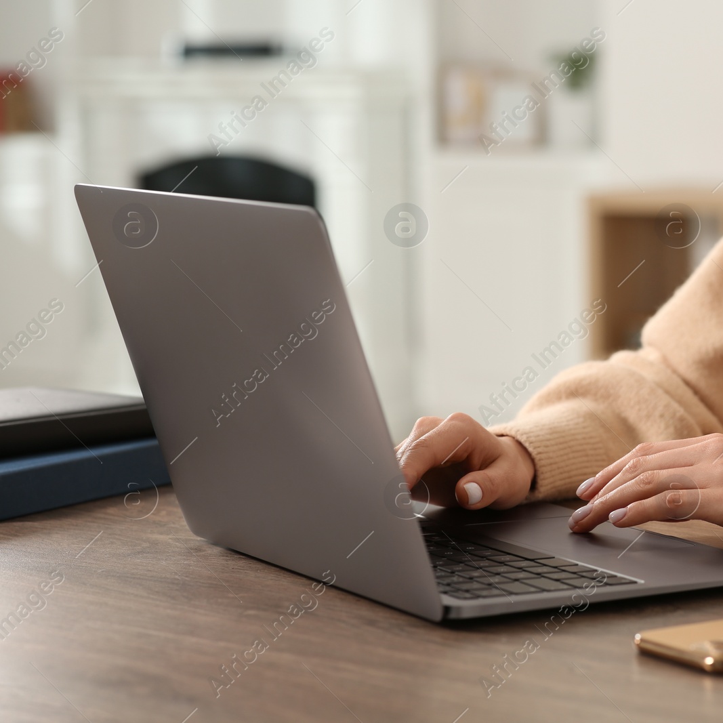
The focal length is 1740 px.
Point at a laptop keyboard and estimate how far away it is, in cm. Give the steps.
Pixel: (507, 571)
Opposite edges: (431, 563), (634, 582)
Span in the image = sqrt((634 - 431)^2 + (582 - 563)^2) = 204 px
Actual span: about 9.8 cm
Distance from the camera = focal length * actual span / span in the image = 1740 * 9.8 / 204 = 83.6 cm
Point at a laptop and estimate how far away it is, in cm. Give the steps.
Pixel: (324, 428)
Opposite edges: (75, 195), (579, 607)
Span in the image = sqrt((579 - 75)^2 + (607 - 195)^2) = 651 px
Actual span: about 30.8 cm
Distance from the camera = focal length * actual span / span in the image = 1740 * 30.8 / 651 = 82.3 cm
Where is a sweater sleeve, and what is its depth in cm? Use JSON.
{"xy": [715, 348], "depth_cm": 121.2}
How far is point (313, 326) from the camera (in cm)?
76.1
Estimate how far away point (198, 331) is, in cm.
84.0
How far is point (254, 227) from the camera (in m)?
0.767
